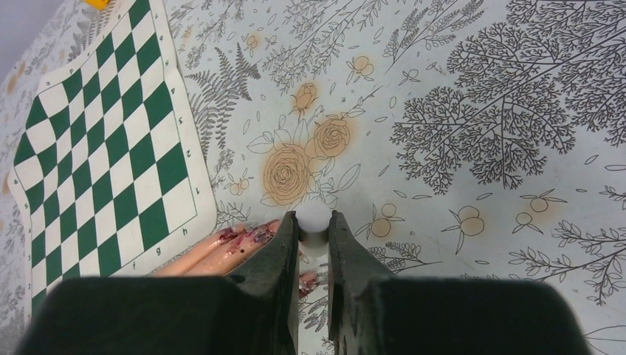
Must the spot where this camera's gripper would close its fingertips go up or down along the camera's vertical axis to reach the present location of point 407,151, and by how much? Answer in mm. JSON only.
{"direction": "up", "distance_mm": 35}

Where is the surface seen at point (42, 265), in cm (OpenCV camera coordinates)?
(-33.4, 10.3, 38.5)

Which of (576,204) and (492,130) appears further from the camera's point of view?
(492,130)

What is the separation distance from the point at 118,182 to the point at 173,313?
35.5 cm

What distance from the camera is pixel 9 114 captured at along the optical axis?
55.0cm

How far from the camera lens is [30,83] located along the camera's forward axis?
20.53 inches

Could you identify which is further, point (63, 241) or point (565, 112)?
point (63, 241)

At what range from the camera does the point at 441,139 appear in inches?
6.87

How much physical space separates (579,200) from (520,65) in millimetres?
72

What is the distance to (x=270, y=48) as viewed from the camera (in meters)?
0.253

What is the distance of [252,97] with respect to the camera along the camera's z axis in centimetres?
25.3

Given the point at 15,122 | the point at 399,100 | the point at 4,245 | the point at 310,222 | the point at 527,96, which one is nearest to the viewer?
the point at 310,222

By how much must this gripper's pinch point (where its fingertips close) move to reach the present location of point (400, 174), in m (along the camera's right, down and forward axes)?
(0.049, -0.022, 0.033)

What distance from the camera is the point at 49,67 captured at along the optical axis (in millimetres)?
490

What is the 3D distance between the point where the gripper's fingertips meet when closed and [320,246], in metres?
0.014

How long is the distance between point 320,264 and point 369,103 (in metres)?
0.105

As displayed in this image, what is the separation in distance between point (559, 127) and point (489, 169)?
0.116ft

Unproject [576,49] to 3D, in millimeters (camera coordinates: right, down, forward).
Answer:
(124, -62, 150)

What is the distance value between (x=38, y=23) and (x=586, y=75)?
744 mm

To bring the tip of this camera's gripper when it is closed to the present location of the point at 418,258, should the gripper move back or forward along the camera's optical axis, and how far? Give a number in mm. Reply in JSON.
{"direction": "forward", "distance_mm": 21}

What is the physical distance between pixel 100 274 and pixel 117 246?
3.6 centimetres

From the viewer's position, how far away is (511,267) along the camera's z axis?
14.8cm

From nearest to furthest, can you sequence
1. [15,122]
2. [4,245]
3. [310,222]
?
[310,222] < [4,245] < [15,122]

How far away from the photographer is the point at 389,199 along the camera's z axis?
7.23 inches

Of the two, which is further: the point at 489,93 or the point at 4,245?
the point at 4,245

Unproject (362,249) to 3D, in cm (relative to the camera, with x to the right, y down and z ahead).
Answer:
(1.4, 2.1, 9.8)

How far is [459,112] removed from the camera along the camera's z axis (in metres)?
0.172
